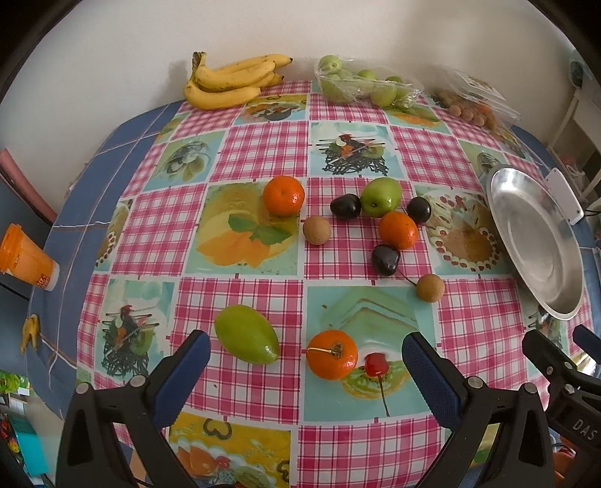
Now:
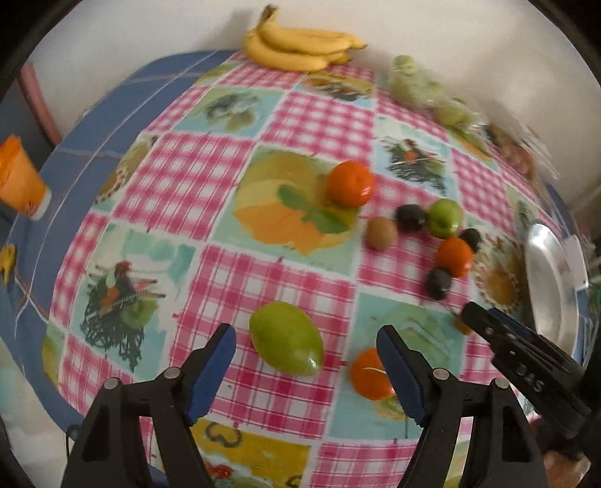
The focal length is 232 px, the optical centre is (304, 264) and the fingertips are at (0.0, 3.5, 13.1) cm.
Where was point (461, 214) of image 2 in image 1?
[404, 187]
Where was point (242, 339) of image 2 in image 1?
[217, 345]
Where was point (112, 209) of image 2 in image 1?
[110, 268]
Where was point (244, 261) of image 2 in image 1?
[210, 283]
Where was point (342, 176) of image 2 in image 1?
[271, 193]
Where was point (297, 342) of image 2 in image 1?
[254, 338]
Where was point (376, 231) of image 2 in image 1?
[309, 230]
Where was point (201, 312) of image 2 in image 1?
[185, 331]
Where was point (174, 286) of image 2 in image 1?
[164, 315]
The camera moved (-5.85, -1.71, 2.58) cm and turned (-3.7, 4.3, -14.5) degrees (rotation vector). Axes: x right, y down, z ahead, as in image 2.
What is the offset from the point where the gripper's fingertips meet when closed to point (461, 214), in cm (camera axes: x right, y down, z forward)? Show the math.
In image 1: (404, 187)
Lens distortion: too large to triangulate
Estimated depth ≈ 18.1 cm
Right of the camera ≈ 14.9 cm
Down from the camera ≈ -4.8 cm
From the fingertips = (right, down, depth) − fingertips = (14.9, -4.8, 18.1) − (0.0, 3.5, 13.1) = (14.9, -8.3, 5.0) cm
Between the fingers? no
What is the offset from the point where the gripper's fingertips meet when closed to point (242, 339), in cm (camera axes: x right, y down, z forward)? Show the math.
In image 1: (217, 345)
Lens distortion: too large to triangulate
Estimated depth ≈ 15.4 cm
Right of the camera ≈ -4.4 cm
Down from the camera ≈ 5.3 cm
From the fingertips = (right, down, depth) − fingertips = (-4.4, 5.3, 15.4) − (0.0, 3.5, 13.1) = (-4.4, 1.8, 2.3) cm
Between the fingers? no
